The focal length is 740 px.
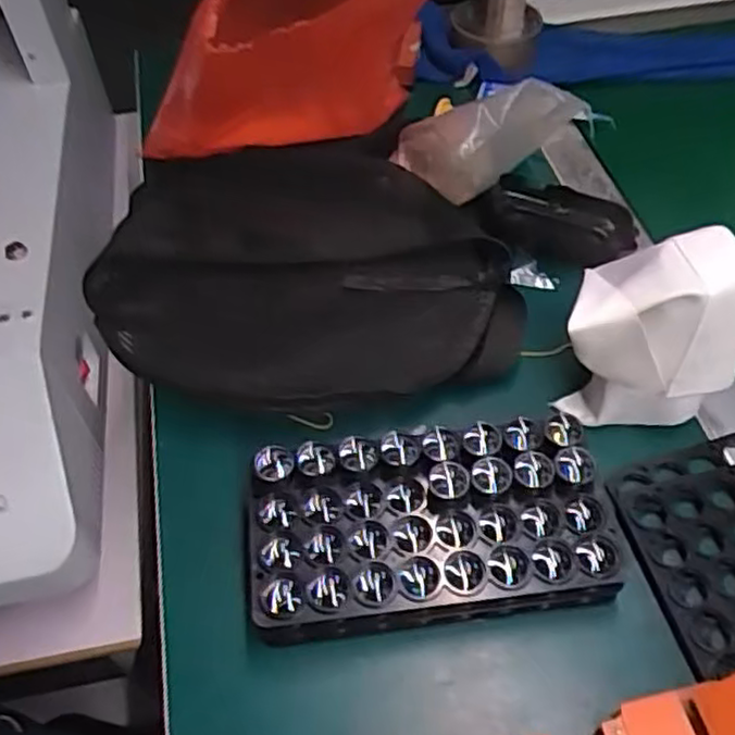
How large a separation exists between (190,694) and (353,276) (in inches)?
10.89

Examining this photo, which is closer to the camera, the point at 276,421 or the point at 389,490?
the point at 389,490

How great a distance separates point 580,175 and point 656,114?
0.194 metres

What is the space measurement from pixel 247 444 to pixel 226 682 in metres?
0.141

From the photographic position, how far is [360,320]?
1.671 ft

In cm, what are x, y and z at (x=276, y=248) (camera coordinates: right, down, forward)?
(-6.6, -8.7, 54.0)

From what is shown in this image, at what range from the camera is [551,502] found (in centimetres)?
40.3

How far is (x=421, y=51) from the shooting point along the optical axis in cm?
70.6

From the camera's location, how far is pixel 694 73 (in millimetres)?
709

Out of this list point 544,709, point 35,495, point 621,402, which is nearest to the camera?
point 544,709

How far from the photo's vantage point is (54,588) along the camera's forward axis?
0.597 m

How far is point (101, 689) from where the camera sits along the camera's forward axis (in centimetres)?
93.2

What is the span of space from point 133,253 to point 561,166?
14.10 inches

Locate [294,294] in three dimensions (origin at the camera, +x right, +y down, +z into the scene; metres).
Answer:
(-0.052, -0.052, 0.523)

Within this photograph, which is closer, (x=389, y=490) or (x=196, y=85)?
(x=389, y=490)

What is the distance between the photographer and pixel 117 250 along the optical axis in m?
0.548

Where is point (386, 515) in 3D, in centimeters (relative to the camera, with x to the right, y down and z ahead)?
(1.0, 8.2, 40.7)

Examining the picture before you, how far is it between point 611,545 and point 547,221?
10.68 inches

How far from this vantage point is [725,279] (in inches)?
15.52

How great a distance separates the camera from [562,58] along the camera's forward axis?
69.3 cm

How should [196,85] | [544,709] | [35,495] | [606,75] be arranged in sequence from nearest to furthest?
[544,709] → [196,85] → [35,495] → [606,75]

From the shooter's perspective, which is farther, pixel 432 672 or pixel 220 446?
pixel 220 446

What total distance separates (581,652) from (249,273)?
329 mm
